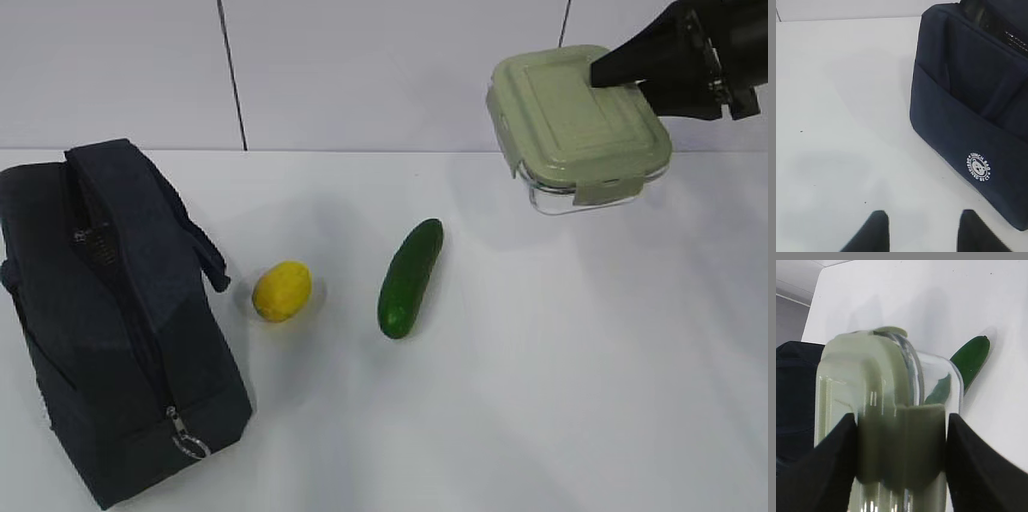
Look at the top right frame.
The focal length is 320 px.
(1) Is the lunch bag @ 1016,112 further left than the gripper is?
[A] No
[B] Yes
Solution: [A]
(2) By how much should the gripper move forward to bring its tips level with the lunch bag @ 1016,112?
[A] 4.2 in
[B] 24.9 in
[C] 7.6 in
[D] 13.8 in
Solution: [C]
